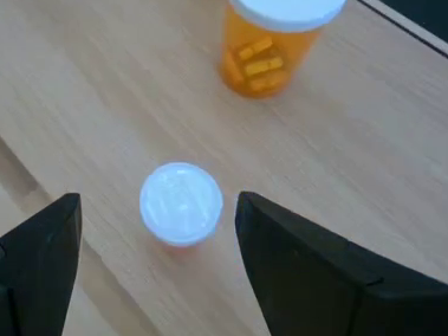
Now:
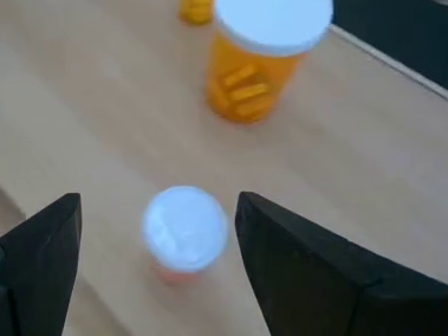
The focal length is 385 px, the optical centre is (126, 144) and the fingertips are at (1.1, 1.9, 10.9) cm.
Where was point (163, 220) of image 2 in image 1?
[161, 195]
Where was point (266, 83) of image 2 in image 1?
[281, 57]
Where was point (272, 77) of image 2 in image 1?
[287, 52]
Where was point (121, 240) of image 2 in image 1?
[124, 210]
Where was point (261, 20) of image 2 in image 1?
out of view
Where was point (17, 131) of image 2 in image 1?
[31, 100]
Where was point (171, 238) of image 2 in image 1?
[169, 213]
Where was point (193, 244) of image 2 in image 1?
[190, 218]
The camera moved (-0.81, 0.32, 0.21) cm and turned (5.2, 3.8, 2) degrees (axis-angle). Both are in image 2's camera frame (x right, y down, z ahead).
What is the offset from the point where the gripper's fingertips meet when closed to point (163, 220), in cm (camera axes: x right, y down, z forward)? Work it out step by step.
Same point in image 1: (161, 195)
Lens distortion: small
Corrected for the turn = (161, 195) rotated by (-5.2, -3.8, -2) degrees = (138, 230)
Shift in x = 138 - 163 = -25 px
Pixels from centre = 138 - 126 = 12 px
Depth = (focal length * move right - pixels from centre * move ahead) / shift = (385 * (-0.81) - 12 * 0.21) / (-25) = (-311.85 - 2.52) / (-25) = -314.37 / (-25) = 12.6 cm
Right of the camera = (x - centre x) * depth / focal length = (163 - 126) * 12.6 / 385 = 1.2 cm
Down from the camera = (y - centre y) * depth / focal length = (220 - 144) * 12.6 / 385 = 2.5 cm
Offset = (right, down, depth) - fingertips = (1.2, 2.5, 12.6) - (1.1, 1.9, 10.9) = (0.1, 0.6, 1.7) cm
Would the fingertips close on that exact spot? maybe
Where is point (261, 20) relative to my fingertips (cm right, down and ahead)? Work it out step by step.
Same point in image 1: out of view, so can't triangulate
Estimated depth ≈ 14.4 cm
Right of the camera = (x - centre x) * depth / focal length = (261 - 126) * 14.4 / 385 = 5.0 cm
Down from the camera = (y - centre y) * depth / focal length = (20 - 144) * 14.4 / 385 = -4.6 cm
Offset = (right, down, depth) - fingertips = (5.0, -4.6, 14.4) - (1.1, 1.9, 10.9) = (3.9, -6.5, 3.5) cm
Would the fingertips close on that exact spot? no
